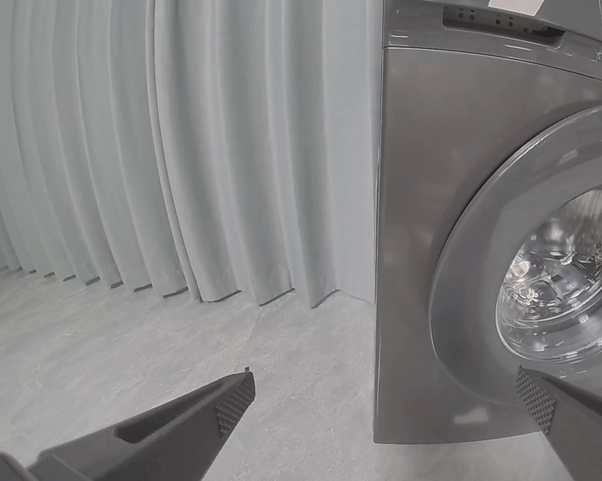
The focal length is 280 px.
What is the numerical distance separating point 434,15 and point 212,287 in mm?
1036

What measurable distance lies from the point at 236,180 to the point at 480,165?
28.24 inches

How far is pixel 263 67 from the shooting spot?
29.15 inches

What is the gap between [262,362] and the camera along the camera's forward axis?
80.6 centimetres

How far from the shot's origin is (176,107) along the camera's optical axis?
0.78m

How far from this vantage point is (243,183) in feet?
2.80

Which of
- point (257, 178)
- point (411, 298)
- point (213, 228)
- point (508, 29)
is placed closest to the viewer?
point (508, 29)

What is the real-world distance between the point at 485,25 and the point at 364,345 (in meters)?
0.82

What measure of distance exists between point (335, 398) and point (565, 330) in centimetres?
55.4

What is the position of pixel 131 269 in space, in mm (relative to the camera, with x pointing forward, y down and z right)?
(1148, 119, -722)

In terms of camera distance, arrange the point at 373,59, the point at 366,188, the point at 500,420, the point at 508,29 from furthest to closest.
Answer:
the point at 366,188
the point at 373,59
the point at 500,420
the point at 508,29

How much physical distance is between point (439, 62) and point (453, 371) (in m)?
0.38

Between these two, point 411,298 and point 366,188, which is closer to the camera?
point 411,298

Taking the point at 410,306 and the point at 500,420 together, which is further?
the point at 500,420

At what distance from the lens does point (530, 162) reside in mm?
184

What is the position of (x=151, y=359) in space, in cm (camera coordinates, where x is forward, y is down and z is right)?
(85.2, 37.3, -49.4)

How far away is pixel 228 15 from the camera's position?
642 millimetres

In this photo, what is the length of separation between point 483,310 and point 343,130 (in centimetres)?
61.5

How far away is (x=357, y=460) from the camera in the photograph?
0.51 m

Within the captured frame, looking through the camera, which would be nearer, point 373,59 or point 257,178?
point 373,59

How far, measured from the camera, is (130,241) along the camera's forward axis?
1.10m

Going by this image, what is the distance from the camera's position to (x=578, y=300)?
33.6 cm

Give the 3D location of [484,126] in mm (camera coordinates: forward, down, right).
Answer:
(211, -109, 166)
